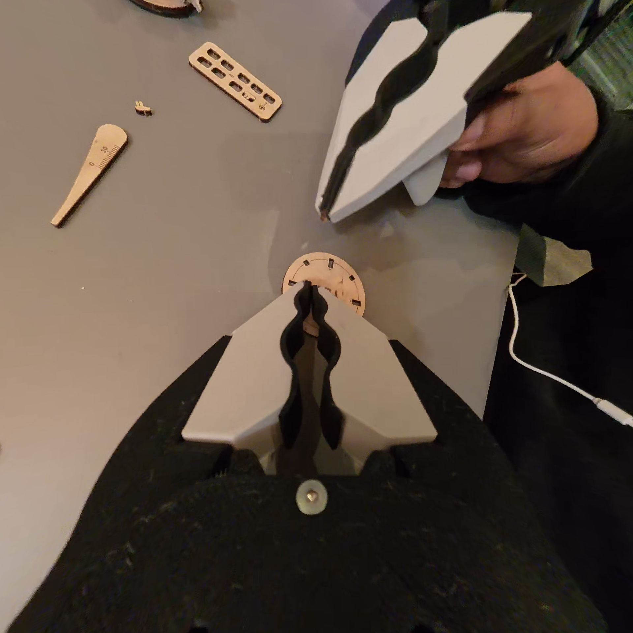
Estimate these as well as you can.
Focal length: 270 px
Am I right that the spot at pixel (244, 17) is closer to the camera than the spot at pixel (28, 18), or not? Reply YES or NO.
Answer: NO
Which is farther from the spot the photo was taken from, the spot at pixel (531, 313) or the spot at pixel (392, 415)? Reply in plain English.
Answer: The spot at pixel (531, 313).
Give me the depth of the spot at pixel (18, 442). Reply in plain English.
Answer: Maybe 4 inches.
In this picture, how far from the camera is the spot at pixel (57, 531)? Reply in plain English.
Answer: Depth: 4 inches.
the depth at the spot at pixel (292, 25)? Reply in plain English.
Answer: It's 8 inches away.
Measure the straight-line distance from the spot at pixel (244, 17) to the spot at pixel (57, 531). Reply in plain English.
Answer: Straight line: 12 inches.
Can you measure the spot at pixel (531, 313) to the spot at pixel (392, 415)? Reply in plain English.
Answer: Approximately 9 inches.
